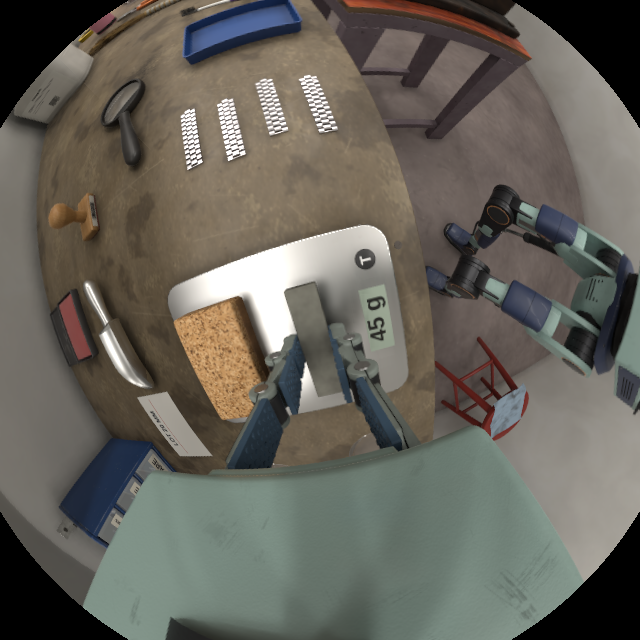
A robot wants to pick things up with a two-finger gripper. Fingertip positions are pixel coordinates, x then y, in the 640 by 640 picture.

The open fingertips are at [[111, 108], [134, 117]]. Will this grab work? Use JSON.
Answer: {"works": false, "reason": "too_narrow"}

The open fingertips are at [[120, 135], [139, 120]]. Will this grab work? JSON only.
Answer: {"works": true}

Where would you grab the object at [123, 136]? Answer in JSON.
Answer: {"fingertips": [[101, 131], [144, 99]]}

